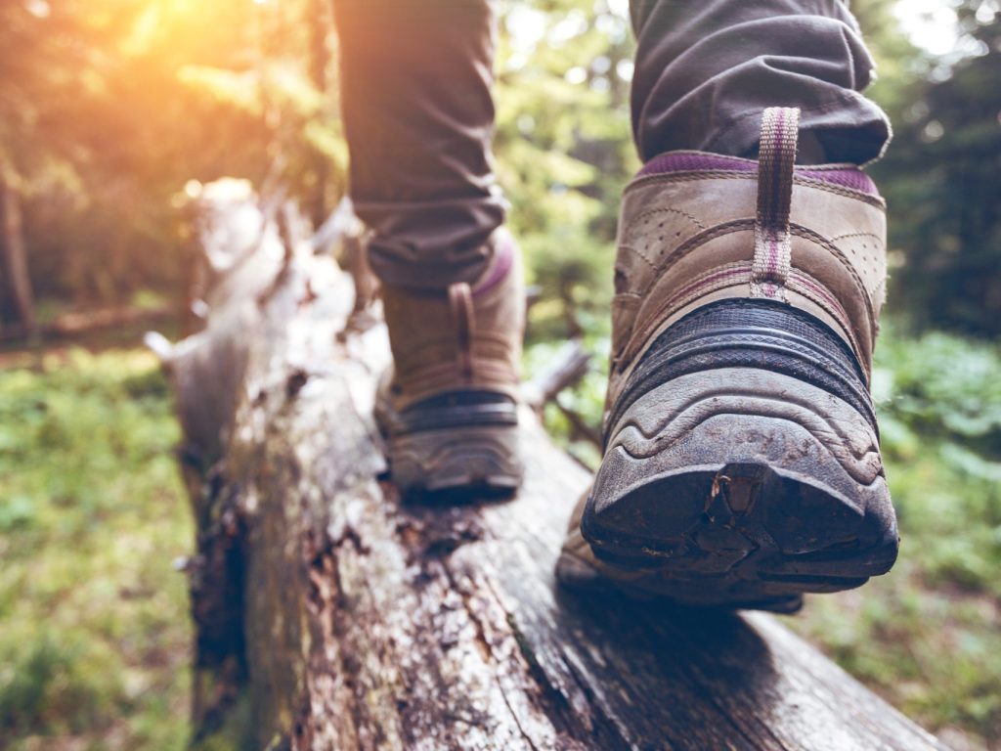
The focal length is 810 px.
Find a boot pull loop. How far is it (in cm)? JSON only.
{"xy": [775, 203], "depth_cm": 25.0}
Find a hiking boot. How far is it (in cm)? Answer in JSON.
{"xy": [742, 384], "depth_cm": 23.4}
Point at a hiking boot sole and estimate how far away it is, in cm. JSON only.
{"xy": [743, 491], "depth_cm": 22.0}
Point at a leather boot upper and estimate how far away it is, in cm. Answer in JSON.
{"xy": [749, 242], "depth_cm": 25.5}
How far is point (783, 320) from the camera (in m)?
0.244
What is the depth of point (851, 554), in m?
0.228
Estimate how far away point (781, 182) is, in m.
0.248
